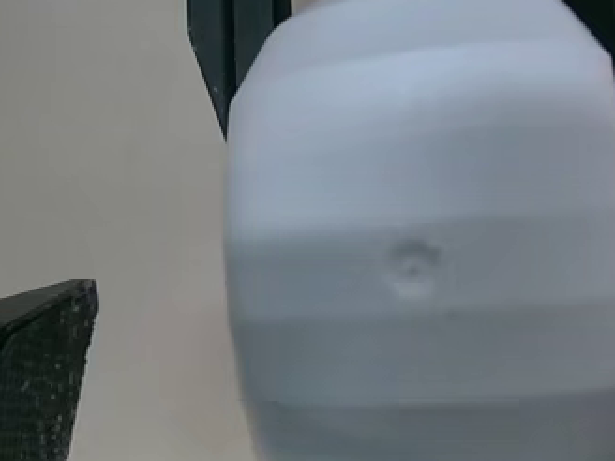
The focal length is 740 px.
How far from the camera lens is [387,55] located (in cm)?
8.7

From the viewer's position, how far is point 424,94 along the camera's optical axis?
8.4 cm

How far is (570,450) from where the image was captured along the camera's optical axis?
0.274ft

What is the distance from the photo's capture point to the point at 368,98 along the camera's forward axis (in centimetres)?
8.5

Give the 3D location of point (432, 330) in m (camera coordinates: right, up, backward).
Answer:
(0.014, -0.011, -0.082)

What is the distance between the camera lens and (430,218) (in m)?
0.08

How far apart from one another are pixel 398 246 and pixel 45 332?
1.61 inches

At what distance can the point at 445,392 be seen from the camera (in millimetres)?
82

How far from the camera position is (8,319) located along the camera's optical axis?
0.246 feet

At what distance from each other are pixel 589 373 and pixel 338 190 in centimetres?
3.5

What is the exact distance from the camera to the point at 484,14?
8.9cm

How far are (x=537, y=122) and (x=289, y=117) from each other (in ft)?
0.09

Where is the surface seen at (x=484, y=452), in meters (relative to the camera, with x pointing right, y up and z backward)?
(0.020, -0.025, -0.083)

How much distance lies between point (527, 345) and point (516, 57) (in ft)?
0.11

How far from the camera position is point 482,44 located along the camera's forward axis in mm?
86

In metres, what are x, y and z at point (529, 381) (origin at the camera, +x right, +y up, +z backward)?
(0.025, -0.017, -0.082)
